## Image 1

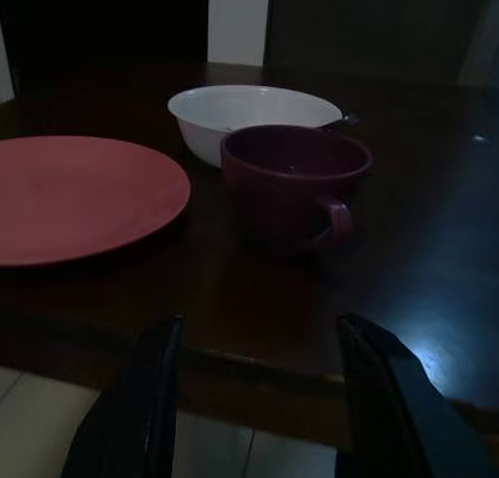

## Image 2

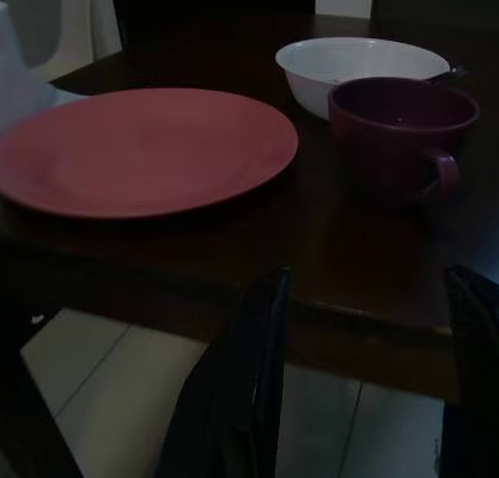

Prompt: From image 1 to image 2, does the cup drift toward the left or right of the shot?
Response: right

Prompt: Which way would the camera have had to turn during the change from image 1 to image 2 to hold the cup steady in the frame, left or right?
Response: right

